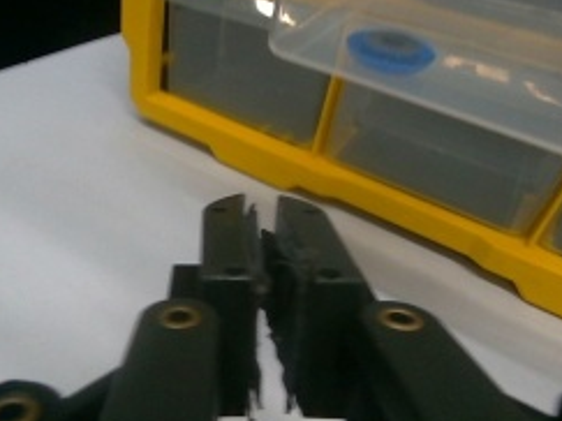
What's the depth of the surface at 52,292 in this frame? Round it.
22 cm

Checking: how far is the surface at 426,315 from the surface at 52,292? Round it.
19 cm

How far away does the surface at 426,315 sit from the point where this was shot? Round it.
8 cm

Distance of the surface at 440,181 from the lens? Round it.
28 cm

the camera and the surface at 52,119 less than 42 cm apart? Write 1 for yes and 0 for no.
1

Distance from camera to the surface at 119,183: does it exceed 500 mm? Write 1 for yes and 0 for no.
0

